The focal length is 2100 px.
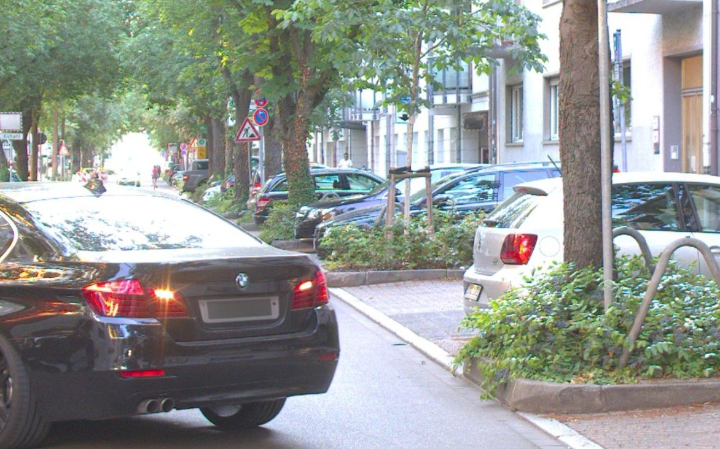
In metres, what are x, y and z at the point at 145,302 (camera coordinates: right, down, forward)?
(-1.10, 0.40, 10.79)

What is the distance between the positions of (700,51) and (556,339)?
72.4 feet

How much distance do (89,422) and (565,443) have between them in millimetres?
2851

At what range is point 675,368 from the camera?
13456 millimetres

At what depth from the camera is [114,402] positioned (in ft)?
35.4

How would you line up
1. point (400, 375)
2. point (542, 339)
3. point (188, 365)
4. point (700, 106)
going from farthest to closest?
point (700, 106)
point (400, 375)
point (542, 339)
point (188, 365)

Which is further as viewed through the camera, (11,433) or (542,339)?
(542,339)

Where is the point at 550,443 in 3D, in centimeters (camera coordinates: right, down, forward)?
(110, 125, 1209)

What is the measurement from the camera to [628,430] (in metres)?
12.5

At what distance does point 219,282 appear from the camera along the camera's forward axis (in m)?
11.0

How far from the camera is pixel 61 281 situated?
1091 centimetres

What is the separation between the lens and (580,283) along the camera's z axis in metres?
14.5

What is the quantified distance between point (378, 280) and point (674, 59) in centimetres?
1233

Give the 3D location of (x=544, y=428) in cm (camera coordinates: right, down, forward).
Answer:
(112, 123, 1278)

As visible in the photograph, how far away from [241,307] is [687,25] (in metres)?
26.2

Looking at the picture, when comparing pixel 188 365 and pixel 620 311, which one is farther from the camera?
pixel 620 311

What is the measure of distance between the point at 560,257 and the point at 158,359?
626 cm

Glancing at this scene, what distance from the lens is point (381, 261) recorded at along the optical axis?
92.7ft

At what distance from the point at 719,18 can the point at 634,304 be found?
20.8m

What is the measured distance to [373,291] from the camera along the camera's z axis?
86.0ft

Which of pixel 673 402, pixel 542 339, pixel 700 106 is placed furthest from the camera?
pixel 700 106

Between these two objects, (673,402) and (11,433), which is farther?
(673,402)

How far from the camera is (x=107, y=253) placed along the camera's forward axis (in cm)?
1118
